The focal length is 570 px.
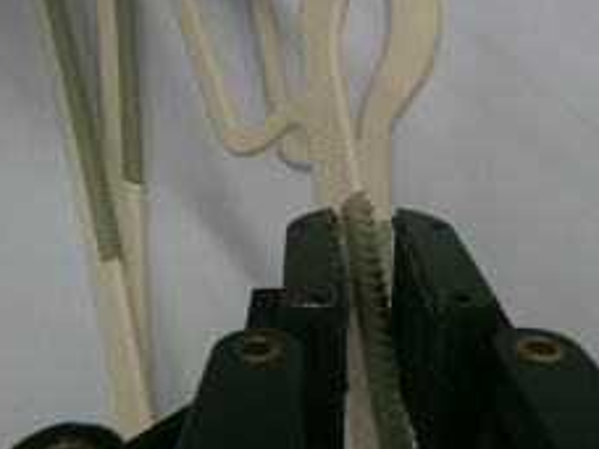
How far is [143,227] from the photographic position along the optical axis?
0.17 meters

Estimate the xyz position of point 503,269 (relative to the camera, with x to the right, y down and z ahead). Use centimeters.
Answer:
(6.1, 1.3, 17.0)

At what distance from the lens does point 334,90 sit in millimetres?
116

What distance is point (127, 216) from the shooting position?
0.567ft

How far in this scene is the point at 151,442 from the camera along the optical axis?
6.5cm

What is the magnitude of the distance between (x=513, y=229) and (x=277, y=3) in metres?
0.12

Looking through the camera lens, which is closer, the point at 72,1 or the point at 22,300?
the point at 22,300

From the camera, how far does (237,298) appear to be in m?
0.16

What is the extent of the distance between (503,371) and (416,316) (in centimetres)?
1.7

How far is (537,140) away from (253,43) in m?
0.10

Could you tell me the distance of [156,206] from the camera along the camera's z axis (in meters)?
0.18

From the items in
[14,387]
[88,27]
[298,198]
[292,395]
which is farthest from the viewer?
[88,27]

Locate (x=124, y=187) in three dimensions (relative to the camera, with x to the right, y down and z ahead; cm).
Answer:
(-5.3, -1.1, 17.7)

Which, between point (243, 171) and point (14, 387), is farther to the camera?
point (243, 171)

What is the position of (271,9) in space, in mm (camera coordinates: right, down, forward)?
(-10, -79, 209)

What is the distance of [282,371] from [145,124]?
140mm

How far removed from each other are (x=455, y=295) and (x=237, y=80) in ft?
0.46

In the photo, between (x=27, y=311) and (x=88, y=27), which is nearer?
(x=27, y=311)

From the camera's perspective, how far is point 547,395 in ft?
0.20

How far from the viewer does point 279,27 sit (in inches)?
8.11

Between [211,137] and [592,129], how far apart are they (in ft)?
0.42

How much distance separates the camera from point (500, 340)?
0.07 metres

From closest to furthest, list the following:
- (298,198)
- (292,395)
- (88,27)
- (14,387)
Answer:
(292,395)
(14,387)
(298,198)
(88,27)
